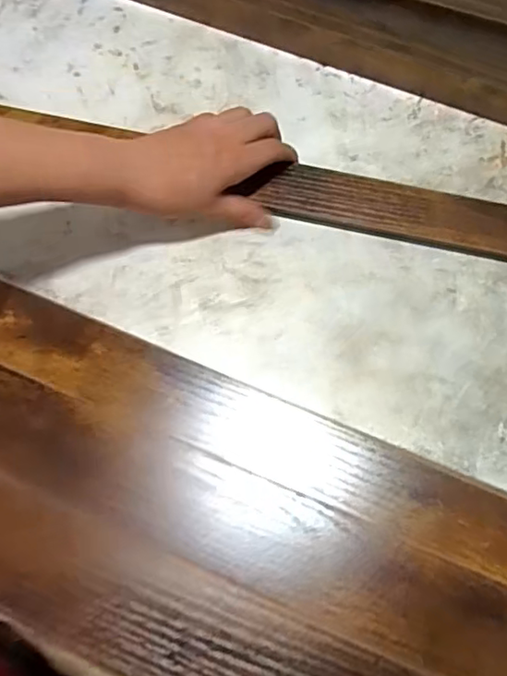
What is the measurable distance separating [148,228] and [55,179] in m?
0.12

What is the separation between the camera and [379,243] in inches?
18.00

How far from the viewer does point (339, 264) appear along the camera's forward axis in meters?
0.46

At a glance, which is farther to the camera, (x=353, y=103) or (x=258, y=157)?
(x=353, y=103)

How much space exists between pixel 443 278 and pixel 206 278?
0.18m

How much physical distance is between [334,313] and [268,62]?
0.838ft

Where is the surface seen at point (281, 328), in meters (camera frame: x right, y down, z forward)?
(0.022, -0.010, 0.440)

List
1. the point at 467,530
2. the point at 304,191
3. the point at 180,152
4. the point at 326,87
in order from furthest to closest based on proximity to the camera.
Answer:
the point at 326,87, the point at 304,191, the point at 180,152, the point at 467,530

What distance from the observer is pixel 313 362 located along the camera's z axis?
0.43 metres

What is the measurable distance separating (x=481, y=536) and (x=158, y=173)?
0.974ft

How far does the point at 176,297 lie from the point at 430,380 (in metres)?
0.20

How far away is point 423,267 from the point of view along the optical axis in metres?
0.45

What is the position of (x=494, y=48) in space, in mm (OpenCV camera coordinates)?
(215, -258, 461)

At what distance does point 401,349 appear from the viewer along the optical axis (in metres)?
0.43

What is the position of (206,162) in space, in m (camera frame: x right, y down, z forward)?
(-0.033, -0.125, 0.410)

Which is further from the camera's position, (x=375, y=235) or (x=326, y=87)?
(x=326, y=87)

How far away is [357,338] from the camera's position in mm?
432

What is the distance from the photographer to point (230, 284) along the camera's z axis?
456 mm

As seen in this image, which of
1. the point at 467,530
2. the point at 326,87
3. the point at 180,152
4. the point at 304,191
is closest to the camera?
the point at 467,530

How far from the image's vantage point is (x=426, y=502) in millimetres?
325

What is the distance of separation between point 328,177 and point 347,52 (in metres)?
0.13

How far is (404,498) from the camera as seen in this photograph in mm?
327

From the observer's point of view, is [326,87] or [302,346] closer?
[302,346]
